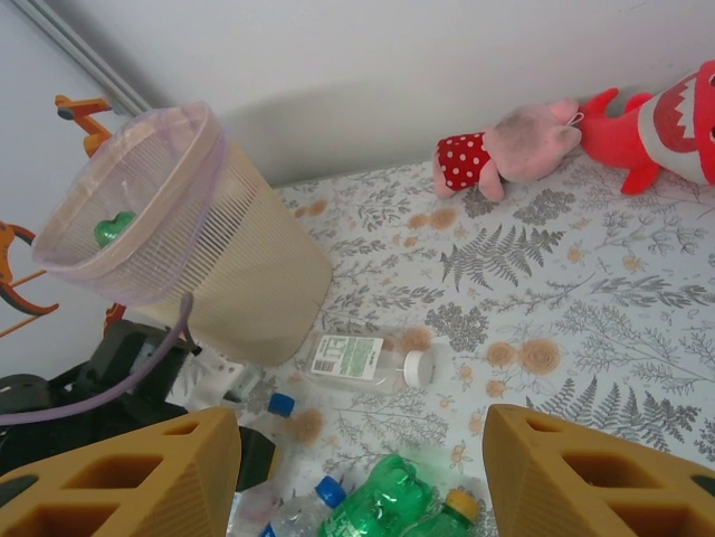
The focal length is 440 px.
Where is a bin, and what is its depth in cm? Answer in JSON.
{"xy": [257, 270], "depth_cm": 55.3}
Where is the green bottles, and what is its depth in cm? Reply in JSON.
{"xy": [385, 505], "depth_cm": 40.4}
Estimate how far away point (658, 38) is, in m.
0.513
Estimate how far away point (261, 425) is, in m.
0.596
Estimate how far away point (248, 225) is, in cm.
53.5
